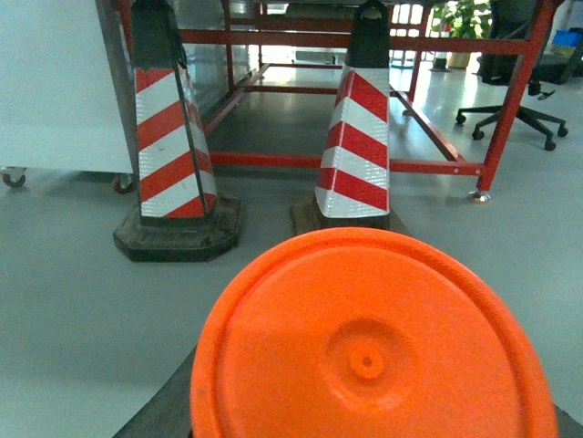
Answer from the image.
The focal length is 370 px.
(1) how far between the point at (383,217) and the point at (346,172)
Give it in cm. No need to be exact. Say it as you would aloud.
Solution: nineteen centimetres
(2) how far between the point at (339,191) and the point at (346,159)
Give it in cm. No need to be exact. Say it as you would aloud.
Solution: nine centimetres
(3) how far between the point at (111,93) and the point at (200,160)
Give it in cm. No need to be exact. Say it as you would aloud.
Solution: forty-five centimetres
